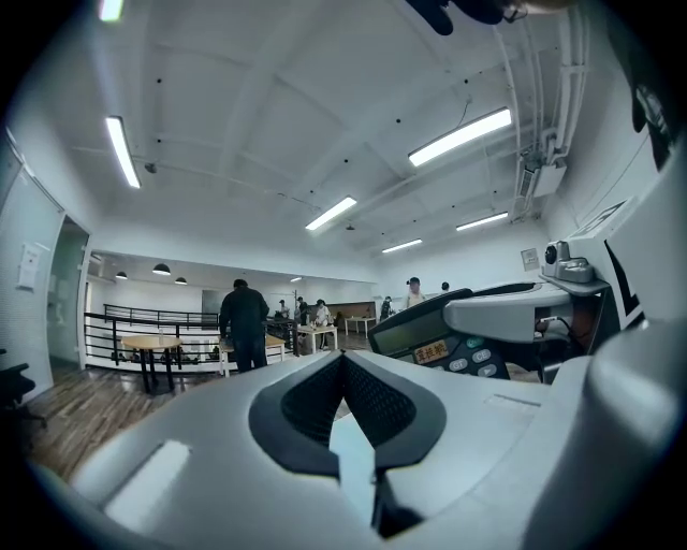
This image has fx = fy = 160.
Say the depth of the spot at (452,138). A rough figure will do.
113 centimeters

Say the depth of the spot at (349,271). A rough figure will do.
532 centimeters

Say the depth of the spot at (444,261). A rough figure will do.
461 centimeters

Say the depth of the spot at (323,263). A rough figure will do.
468 centimeters

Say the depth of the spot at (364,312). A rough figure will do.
632 centimeters

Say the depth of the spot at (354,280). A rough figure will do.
545 centimeters

